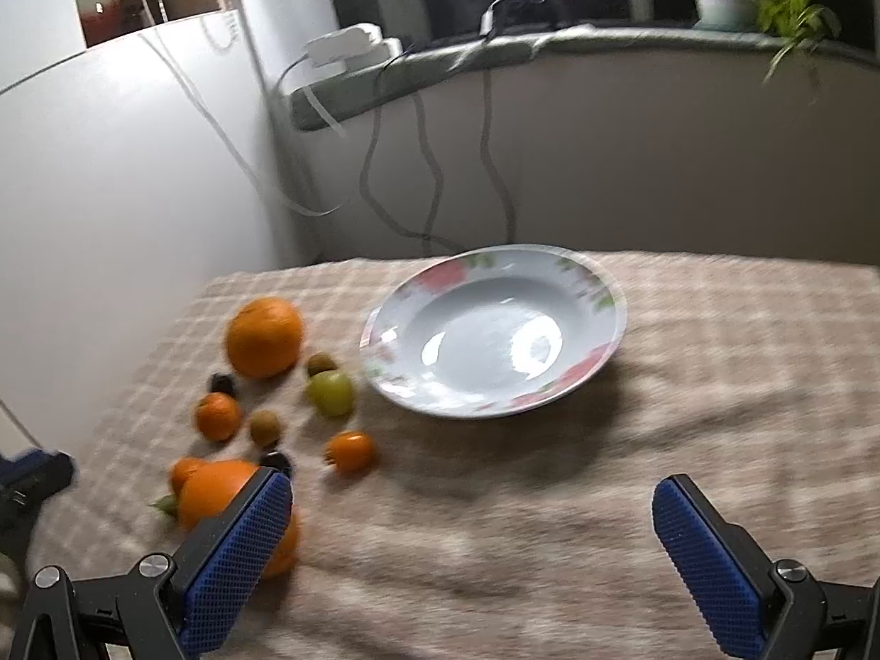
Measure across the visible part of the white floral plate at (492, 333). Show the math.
Actual size ≈ 17.7 cm
Edges: (362, 358), (625, 306)
Apparent size = sqrt((625 - 362)^2 + (358 - 306)^2) = 268 px
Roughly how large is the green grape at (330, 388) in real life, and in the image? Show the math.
Actual size ≈ 3.3 cm
Edges: (326, 370), (337, 416)
Apparent size = sqrt((337 - 326)^2 + (416 - 370)^2) = 47 px
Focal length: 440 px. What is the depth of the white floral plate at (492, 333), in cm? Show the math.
Distance from the camera = focal length * actual size / apparent size = 440 * 17.7 / 268 = 29.1 cm
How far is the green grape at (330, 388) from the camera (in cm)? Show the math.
Distance from the camera = focal length * actual size / apparent size = 440 * 3.3 / 47 = 30.9 cm
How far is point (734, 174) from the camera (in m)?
0.528
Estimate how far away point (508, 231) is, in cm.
70.2
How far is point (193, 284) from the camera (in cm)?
53.0
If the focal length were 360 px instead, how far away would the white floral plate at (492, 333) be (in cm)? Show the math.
Distance from the camera = focal length * actual size / apparent size = 360 * 17.7 / 268 = 23.8 cm
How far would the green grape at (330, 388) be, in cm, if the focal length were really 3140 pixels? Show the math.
Distance from the camera = focal length * actual size / apparent size = 3140 * 3.3 / 47 = 220.5 cm
